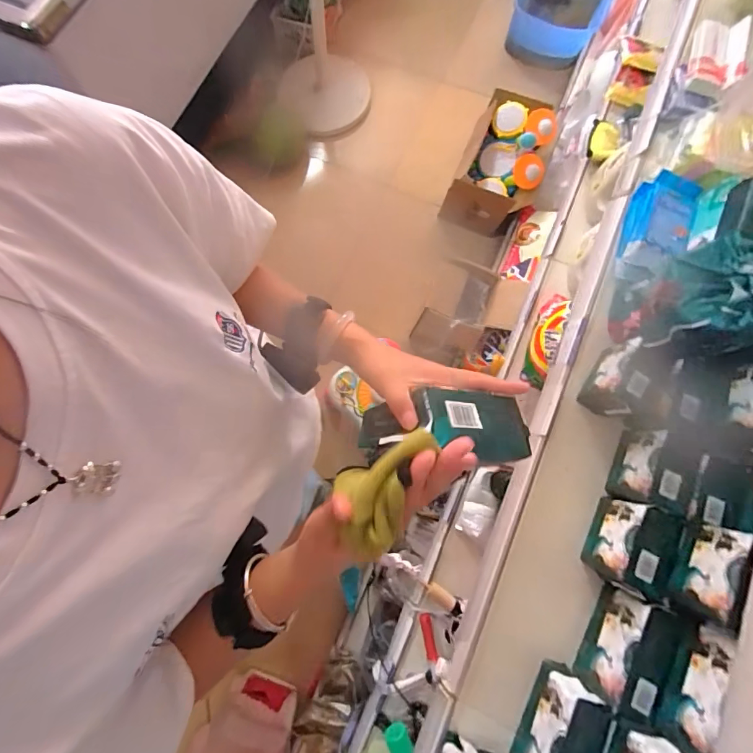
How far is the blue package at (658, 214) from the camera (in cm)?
70.0
